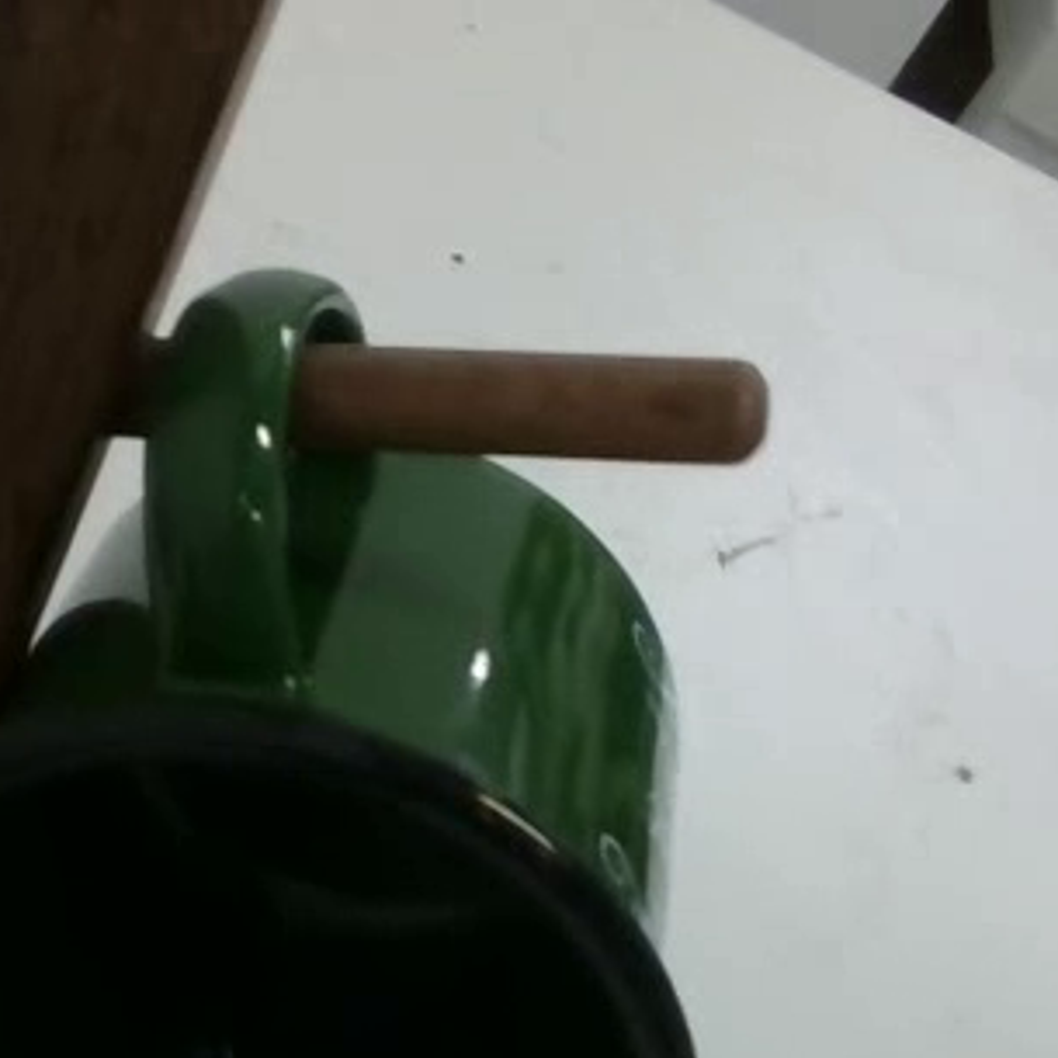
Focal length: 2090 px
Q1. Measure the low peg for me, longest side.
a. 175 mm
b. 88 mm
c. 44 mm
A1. c.

